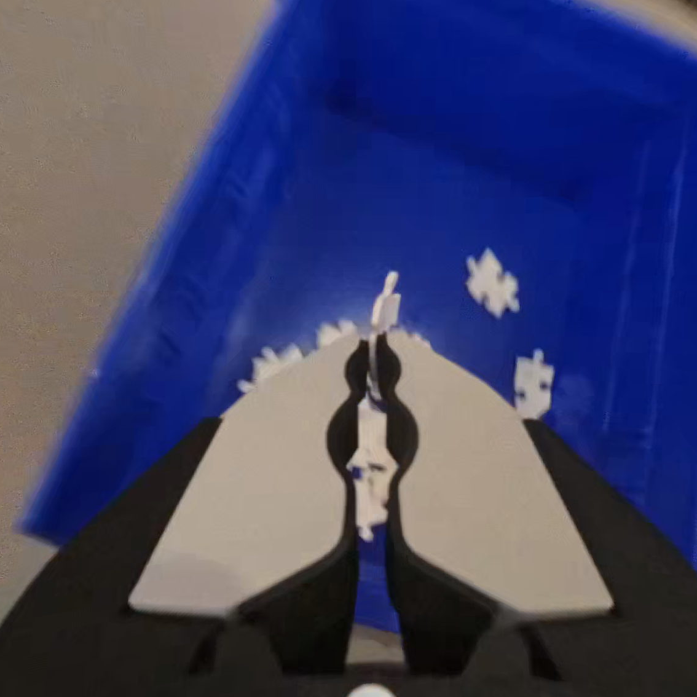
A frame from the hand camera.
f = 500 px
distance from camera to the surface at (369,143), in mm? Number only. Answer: 313
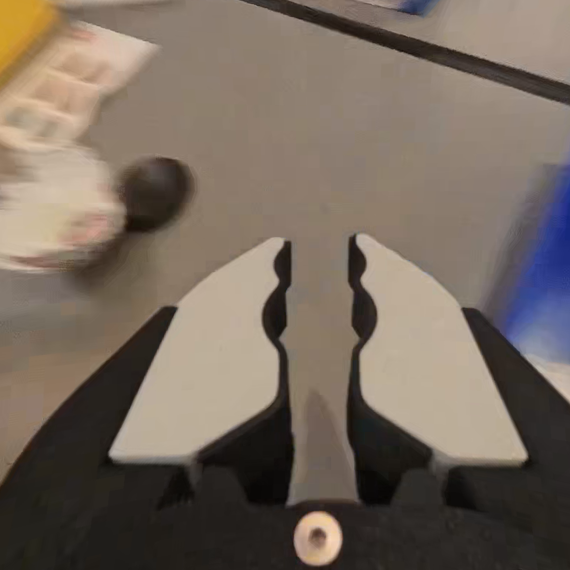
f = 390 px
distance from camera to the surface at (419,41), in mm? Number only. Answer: 395
